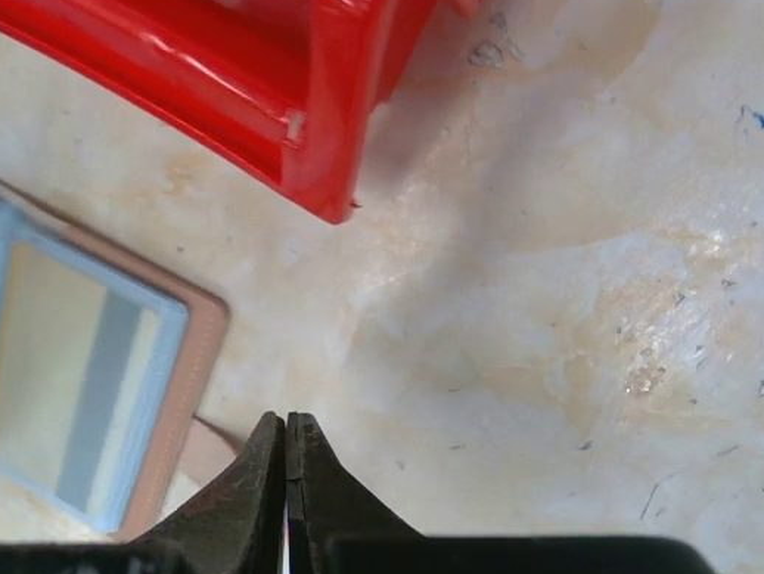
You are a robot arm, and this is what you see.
Query: What left-right shift would put the TCP in line with the grey strip located at (x=121, y=312) in cm? A rough figure will do. Leave out the unit. Use signs: + is left.
Result: 5
Query: Robot self-check: advance 2.2 centimetres in gripper direction; still short of the grey strip located at (x=121, y=312)? Return a boolean.
Result: True
